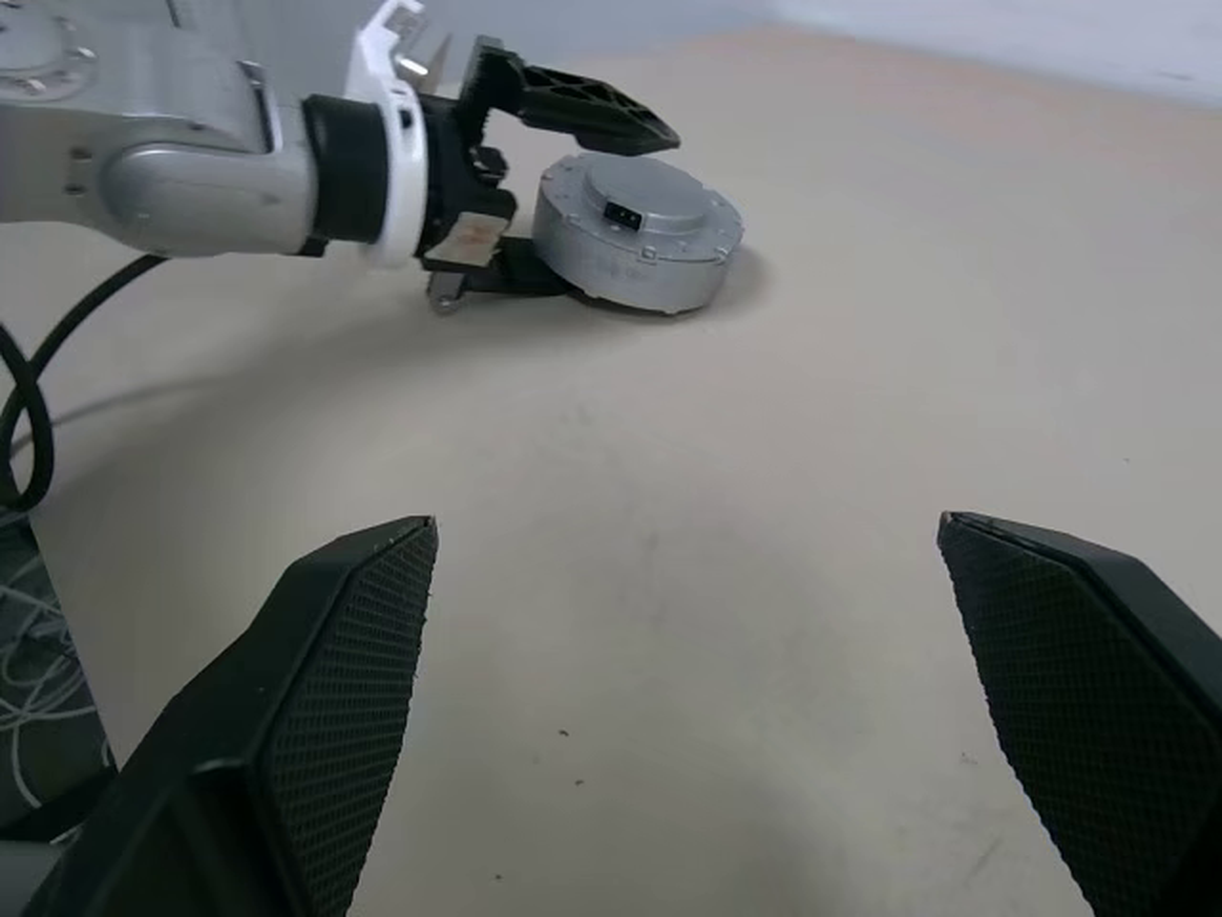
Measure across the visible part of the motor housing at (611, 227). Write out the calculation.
Real span ≈ 8.2 cm
Edges: (535, 212), (734, 251)
Span in the image = √((734 - 535)² + (251 - 212)²) = 203 px
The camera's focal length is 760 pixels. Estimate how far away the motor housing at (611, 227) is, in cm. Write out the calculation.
Distance from the camera = focal length × real span / span in the image = 760 × 8.2 / 203 = 30.7 cm
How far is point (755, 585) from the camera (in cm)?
21.0
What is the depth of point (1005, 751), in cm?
8.5
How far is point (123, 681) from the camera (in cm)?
19.8
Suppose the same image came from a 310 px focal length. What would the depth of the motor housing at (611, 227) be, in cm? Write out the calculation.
Distance from the camera = focal length × real span / span in the image = 310 × 8.2 / 203 = 12.5 cm
